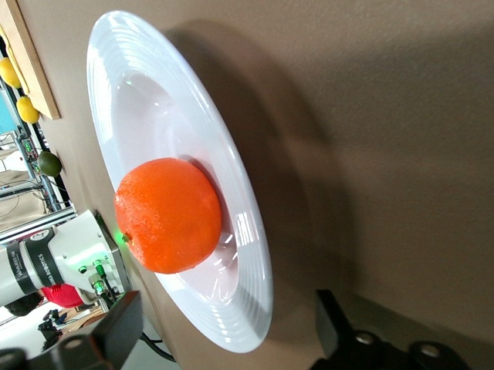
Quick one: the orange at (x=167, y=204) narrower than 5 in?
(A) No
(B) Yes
B

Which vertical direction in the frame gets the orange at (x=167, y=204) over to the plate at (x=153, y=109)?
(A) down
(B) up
B

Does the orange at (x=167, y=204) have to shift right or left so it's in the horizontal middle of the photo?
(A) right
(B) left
A

